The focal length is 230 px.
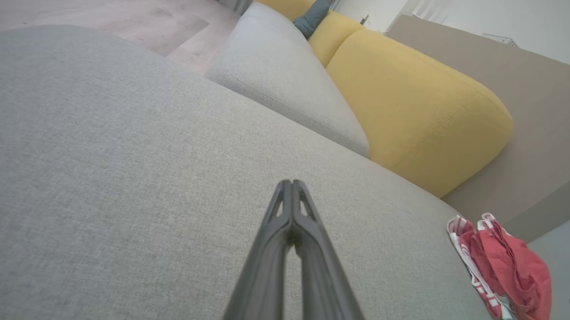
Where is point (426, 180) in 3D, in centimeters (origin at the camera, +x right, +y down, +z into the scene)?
(48.2, 7.1, 75.8)

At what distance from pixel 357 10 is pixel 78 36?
268.2 centimetres

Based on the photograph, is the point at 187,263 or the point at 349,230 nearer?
the point at 187,263

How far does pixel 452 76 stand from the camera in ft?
2.293

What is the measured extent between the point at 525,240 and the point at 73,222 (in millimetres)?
1182

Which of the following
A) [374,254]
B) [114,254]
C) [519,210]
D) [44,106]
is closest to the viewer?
[114,254]

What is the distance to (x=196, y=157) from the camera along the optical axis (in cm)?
23.8

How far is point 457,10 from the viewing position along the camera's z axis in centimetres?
151.1

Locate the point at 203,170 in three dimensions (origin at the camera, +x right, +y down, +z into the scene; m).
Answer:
(-0.082, 0.010, 0.232)

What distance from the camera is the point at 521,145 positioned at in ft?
2.271

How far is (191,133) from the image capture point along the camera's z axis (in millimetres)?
262

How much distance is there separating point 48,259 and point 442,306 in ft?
1.286

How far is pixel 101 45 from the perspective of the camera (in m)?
0.317

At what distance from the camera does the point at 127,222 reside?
163mm

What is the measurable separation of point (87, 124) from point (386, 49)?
1.166 m

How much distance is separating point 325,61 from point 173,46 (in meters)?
1.000

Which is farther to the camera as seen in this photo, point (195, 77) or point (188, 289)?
point (195, 77)

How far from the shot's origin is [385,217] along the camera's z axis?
34.5cm

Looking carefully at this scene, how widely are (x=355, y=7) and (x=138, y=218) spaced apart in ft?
9.686

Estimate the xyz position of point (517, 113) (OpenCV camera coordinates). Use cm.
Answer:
(79.9, -16.3, 73.8)

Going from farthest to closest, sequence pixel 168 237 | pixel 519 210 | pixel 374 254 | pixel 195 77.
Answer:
pixel 519 210, pixel 195 77, pixel 374 254, pixel 168 237

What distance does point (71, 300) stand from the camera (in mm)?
122

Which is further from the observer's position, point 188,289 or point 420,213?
point 420,213
